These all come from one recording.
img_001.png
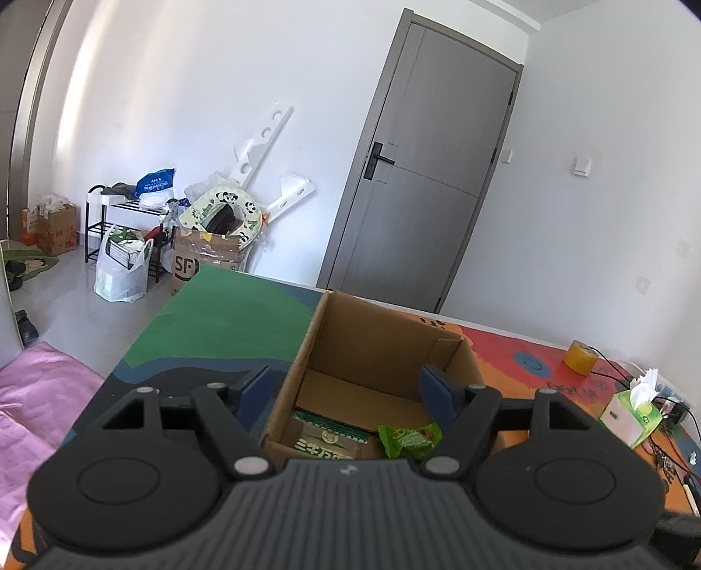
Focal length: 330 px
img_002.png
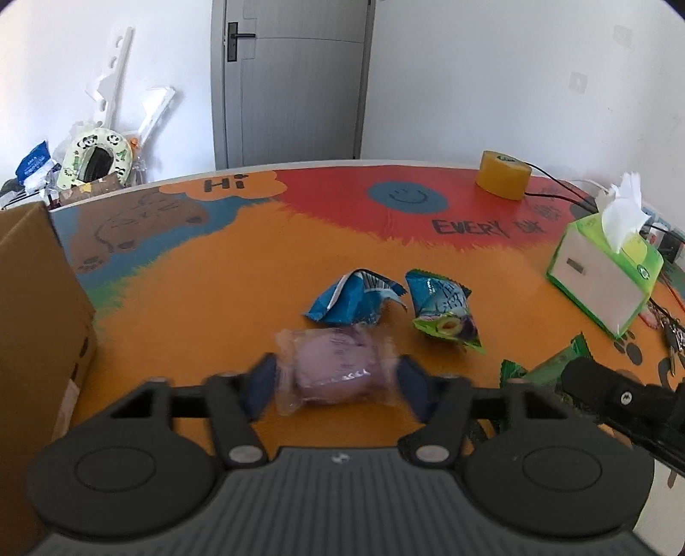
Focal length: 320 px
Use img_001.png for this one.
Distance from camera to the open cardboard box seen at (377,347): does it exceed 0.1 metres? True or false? True
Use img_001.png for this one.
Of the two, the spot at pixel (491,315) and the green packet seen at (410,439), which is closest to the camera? The green packet seen at (410,439)
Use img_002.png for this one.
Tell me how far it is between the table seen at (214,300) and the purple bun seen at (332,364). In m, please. Around 0.10 metres
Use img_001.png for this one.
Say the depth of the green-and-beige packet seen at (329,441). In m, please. Around 0.23 metres
